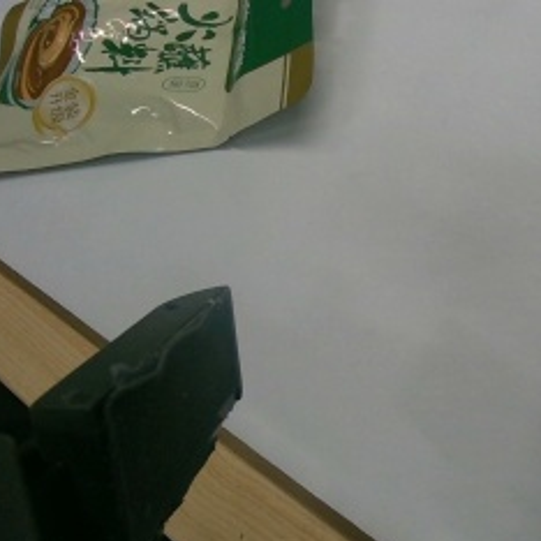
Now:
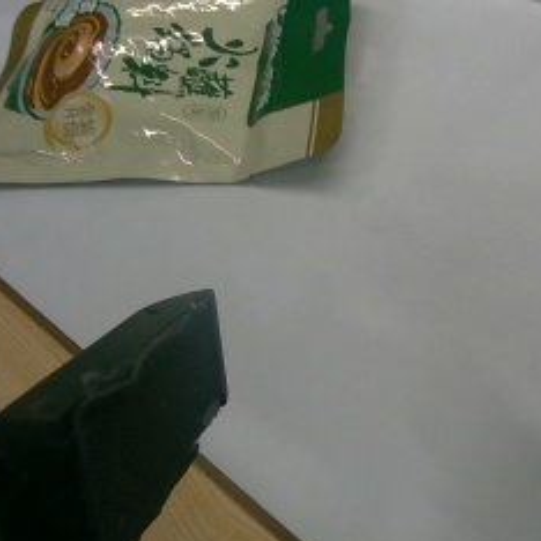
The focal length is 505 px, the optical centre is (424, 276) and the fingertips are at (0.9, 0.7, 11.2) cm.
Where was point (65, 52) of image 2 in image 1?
[47, 41]
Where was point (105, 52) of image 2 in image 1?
[84, 36]
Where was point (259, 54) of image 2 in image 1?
[233, 22]
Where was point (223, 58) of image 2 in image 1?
[199, 31]
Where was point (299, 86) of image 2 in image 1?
[270, 44]
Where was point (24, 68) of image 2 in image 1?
[12, 63]
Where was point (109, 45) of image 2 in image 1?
[88, 30]
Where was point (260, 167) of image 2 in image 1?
[238, 128]
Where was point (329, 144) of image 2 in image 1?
[301, 93]
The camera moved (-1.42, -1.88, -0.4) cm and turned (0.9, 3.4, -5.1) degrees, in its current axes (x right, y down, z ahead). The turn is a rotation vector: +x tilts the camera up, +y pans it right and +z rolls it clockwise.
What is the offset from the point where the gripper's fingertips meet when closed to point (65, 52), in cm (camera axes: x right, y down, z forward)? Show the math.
Match in image 1: (47, 41)
Lens distortion: small
Corrected for the turn = (47, 41) rotated by (-0.9, -3.4, 5.1) degrees = (25, 5)
Shift in y = 5 - 52 = -47 px
Pixels from centre = 5 - 276 = -271 px
Depth = (focal length · move down - pixels from centre · move ahead) / shift = (505 · (-1.88) - (-271) · (-0.4)) / (-47) = (-949.4 - 108.4) / (-47) = -1057.8 / (-47) = 22.5 cm
Right of the camera ≈ -16.2 cm
Down from the camera ≈ -10.2 cm
From the fingertips = (right, down, depth) - fingertips = (-16.2, -10.2, 22.5) - (0.9, 0.7, 11.2) = (-17.1, -10.9, 11.3) cm
Between the fingers? no
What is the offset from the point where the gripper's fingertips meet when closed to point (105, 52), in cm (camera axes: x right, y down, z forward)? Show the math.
Match in image 1: (84, 36)
Lens distortion: small
Corrected for the turn = (84, 36) rotated by (-0.9, -3.4, 5.1) degrees = (65, 4)
Shift in y = 4 - 52 = -48 px
Pixels from centre = 4 - 276 = -272 px
Depth = (focal length · move down - pixels from centre · move ahead) / shift = (505 · (-1.88) - (-272) · (-0.4)) / (-48) = (-949.4 - 108.8) / (-48) = -1058.2 / (-48) = 22.0 cm
Right of the camera ≈ -14.1 cm
Down from the camera ≈ -10.0 cm
From the fingertips = (right, down, depth) - fingertips = (-14.1, -10.0, 22.0) - (0.9, 0.7, 11.2) = (-15.0, -10.7, 10.8) cm
Between the fingers? no
